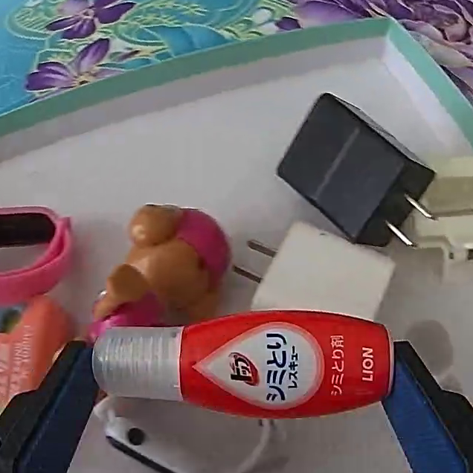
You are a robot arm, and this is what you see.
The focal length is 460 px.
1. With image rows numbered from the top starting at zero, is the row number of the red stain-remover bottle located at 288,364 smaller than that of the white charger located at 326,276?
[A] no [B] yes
[A]
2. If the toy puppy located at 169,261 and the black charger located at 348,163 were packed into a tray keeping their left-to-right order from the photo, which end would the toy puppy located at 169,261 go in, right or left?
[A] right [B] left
[B]
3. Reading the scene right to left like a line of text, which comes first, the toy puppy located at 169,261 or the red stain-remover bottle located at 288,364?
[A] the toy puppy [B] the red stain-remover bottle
[B]
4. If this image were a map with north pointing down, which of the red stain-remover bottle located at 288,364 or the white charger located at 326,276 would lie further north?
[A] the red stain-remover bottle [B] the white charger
[A]
